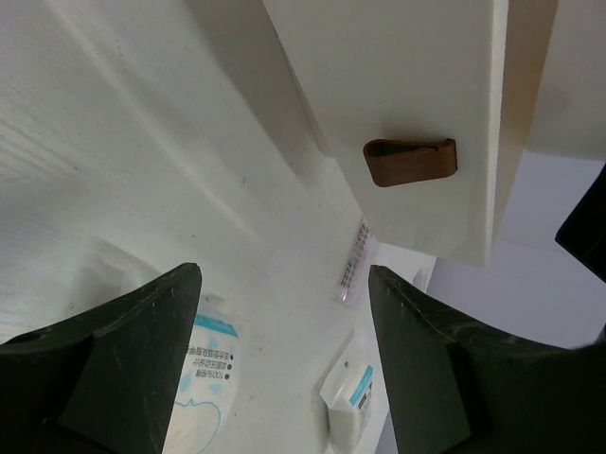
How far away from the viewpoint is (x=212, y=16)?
0.655 ft

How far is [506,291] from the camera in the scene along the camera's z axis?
92.3 cm

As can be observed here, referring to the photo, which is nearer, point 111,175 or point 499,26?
point 499,26

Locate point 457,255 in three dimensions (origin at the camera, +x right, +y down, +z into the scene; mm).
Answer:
(105, 16, 241)

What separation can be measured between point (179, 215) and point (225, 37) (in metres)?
0.105

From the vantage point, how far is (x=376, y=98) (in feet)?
0.481

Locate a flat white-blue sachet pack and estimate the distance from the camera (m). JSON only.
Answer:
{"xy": [204, 378], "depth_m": 0.193}

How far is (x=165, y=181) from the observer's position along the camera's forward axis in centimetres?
19.7

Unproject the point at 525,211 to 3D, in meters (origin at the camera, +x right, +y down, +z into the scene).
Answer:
(0.505, -0.043, 0.811)

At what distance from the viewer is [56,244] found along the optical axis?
0.516ft

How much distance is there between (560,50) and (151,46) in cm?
21.0

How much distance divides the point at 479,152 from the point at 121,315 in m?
0.138

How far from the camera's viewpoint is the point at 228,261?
0.257 meters

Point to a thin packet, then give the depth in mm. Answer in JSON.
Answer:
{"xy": [355, 260], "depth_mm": 461}

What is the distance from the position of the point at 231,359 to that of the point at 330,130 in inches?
5.39

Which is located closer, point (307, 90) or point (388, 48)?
point (388, 48)

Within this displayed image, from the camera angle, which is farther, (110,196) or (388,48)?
(110,196)

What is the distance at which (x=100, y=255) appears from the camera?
176 millimetres

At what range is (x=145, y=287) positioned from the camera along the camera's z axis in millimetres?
114
